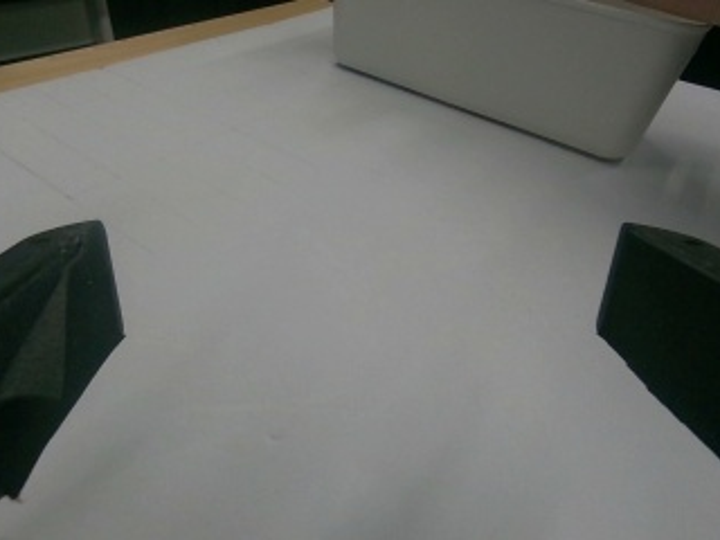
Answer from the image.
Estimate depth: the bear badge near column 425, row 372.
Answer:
Not in this picture.
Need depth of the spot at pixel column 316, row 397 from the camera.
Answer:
18.2 centimeters.
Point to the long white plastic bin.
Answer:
column 516, row 68
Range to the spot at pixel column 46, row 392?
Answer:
6.5 centimeters.
